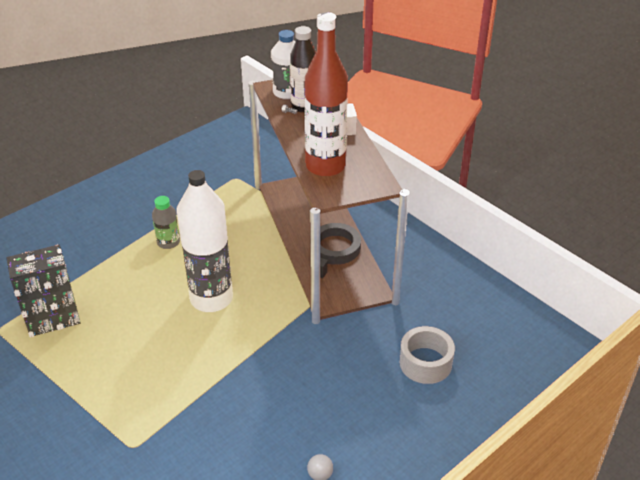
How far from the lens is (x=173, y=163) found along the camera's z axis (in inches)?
82.06

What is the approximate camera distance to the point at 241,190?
2000mm

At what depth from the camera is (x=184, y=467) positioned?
56.72 inches

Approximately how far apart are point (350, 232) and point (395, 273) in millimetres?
208

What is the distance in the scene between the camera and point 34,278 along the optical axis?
157.0 centimetres

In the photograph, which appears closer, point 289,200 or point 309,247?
point 309,247

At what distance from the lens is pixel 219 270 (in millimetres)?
1644

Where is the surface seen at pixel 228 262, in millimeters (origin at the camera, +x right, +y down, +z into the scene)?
(-179, 44, 1664)

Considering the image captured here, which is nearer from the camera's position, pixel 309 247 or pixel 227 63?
pixel 309 247

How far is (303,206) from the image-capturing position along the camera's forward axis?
1.95 metres

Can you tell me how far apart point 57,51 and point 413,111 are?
6.265 feet

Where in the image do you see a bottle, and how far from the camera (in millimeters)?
(326, 104), 1474 millimeters

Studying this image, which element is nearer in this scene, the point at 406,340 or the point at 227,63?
the point at 406,340

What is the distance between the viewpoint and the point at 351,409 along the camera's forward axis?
153.0cm

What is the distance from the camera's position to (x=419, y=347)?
1.64 meters

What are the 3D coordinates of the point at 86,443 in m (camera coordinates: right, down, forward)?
(-0.405, 0.353, 1.477)

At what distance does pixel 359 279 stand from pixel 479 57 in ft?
3.79

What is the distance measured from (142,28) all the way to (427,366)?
280.8cm
